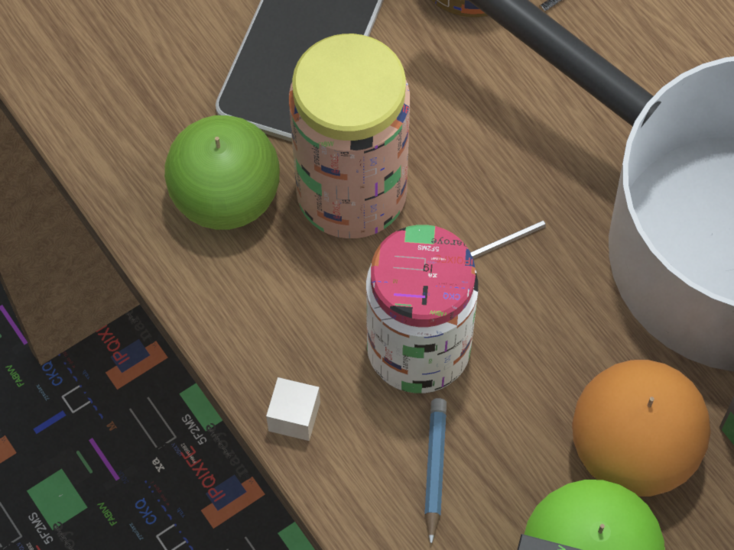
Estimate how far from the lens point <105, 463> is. Maybe 2.015 metres.
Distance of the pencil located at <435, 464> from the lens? I'd say 1.088 metres.
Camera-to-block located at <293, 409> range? 1.086 metres or so.
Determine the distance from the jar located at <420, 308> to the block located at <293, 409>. Close to 0.117 metres.
